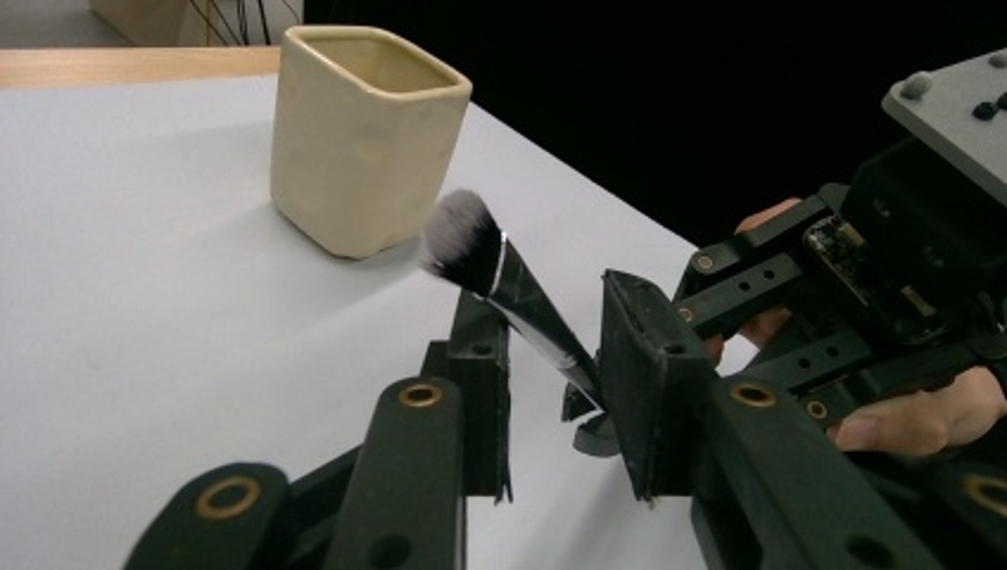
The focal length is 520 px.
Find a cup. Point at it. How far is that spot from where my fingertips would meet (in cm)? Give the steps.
Where the fingertips would meet: pixel (547, 319), depth ≈ 11.4 cm
Cup: pixel (371, 98), depth ≈ 23.8 cm
Forward = object depth - fingertip depth = 23.8 - 11.4 = 12.4 cm
Right of the fingertips ≈ -7.1 cm
Down from the fingertips ≈ -9.4 cm
Distance = sqrt(forward^2 + right^2 + down^2) = sqrt(12.4^2 + (-7.1)^2 + (-9.4)^2) = 17.1 cm
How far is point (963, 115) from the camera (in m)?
0.123
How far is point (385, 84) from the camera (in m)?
0.320
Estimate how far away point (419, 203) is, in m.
0.311
